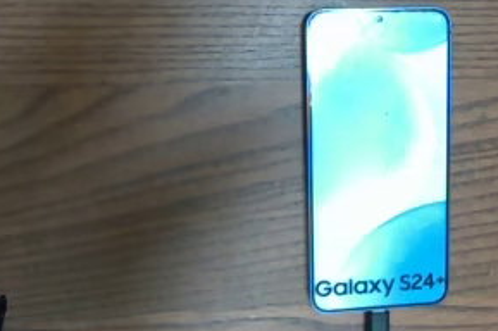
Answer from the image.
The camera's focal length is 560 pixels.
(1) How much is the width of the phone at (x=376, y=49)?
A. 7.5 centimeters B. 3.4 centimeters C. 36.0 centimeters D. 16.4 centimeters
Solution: A
